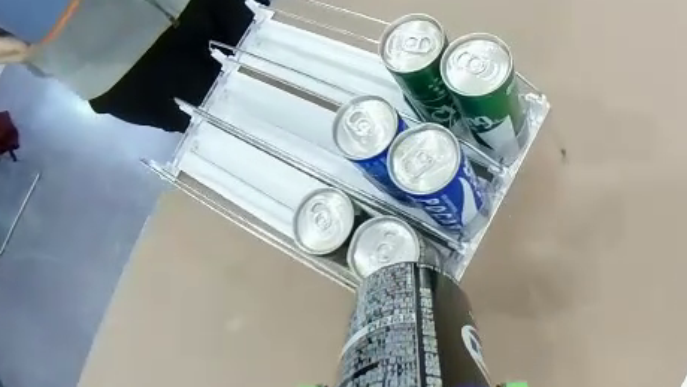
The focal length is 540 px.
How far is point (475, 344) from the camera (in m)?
0.159
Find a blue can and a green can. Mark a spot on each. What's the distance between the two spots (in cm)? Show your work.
Blue can: pixel (429, 165), depth ≈ 36.2 cm
Green can: pixel (478, 73), depth ≈ 36.5 cm
Gap in the image plane ≈ 7.5 cm
Depth gap = 36.5 - 36.2 = 0.3 cm
Distance = √(gap in the image plane² + depth gap²) = √(7.5² + 0.3²) = 7.5 cm
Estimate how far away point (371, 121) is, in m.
0.379
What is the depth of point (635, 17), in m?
0.486
